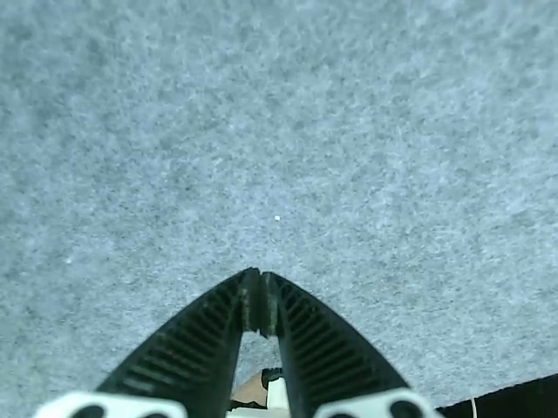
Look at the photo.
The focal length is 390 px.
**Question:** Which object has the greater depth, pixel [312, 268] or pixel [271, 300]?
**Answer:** pixel [312, 268]

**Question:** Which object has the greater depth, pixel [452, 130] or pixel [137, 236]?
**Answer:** pixel [137, 236]

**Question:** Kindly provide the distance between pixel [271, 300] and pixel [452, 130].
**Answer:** 0.085 meters

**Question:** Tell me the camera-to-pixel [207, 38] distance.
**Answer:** 0.125 meters

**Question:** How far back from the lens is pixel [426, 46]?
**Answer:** 0.122 meters

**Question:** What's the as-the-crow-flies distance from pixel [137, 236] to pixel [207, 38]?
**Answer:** 0.090 meters

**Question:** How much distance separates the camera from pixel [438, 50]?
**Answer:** 0.123 meters

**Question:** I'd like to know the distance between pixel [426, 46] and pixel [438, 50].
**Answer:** 0.004 meters

